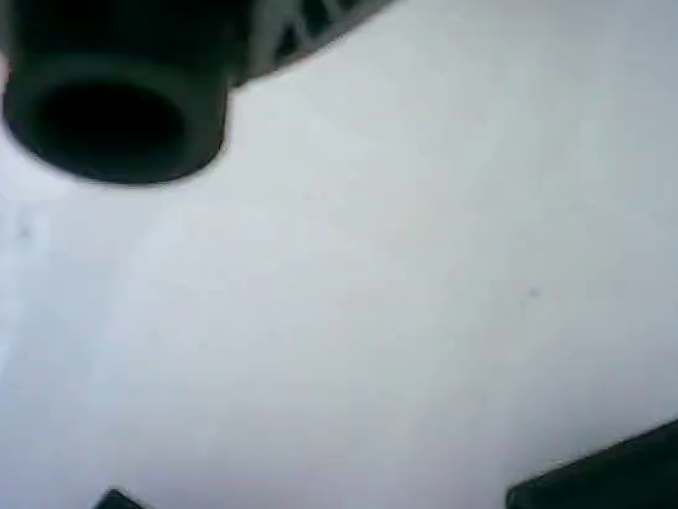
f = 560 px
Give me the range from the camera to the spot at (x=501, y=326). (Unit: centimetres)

The depth is 23.8 centimetres.

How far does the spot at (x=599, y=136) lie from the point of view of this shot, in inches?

Maybe 9.0 inches.

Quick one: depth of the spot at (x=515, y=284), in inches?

The spot at (x=515, y=284) sits about 9.3 inches away.

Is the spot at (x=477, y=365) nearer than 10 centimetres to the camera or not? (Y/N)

N

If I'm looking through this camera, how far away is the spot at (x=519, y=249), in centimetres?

The spot at (x=519, y=249) sits about 23.5 centimetres away.

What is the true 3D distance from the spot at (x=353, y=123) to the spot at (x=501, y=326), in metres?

Straight line: 0.104 metres.

